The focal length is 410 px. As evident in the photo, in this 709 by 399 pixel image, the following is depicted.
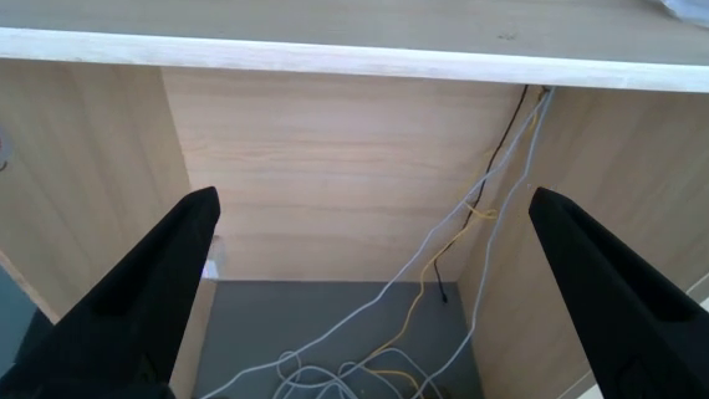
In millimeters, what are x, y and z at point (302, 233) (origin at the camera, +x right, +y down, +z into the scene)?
(-136, 92, 1110)

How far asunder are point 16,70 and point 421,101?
647mm

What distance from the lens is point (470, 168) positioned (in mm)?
977

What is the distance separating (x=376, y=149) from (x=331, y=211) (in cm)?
21.9

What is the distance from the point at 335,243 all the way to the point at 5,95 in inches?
32.45

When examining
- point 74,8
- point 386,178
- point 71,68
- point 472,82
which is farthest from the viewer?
point 386,178

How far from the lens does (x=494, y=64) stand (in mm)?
243

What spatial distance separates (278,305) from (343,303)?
0.635ft

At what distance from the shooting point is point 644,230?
0.584m

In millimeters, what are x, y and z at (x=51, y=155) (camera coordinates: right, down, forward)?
(-342, -49, 465)

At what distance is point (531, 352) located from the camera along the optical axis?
85.7 cm

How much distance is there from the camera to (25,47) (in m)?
0.223

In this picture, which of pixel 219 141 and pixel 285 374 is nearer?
pixel 219 141

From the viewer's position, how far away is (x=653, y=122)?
579 mm

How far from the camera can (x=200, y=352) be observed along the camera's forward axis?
42.59 inches

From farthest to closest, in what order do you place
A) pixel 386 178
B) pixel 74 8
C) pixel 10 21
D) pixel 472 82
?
pixel 386 178, pixel 472 82, pixel 74 8, pixel 10 21

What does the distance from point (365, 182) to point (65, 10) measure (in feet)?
2.541

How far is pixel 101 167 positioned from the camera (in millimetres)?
567

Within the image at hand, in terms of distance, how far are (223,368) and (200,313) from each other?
15.6 cm

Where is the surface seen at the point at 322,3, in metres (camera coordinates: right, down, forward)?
(-0.022, -0.140, 0.300)

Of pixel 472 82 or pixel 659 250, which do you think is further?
pixel 472 82

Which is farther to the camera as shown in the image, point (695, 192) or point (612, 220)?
point (612, 220)

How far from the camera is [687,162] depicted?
1.722 ft
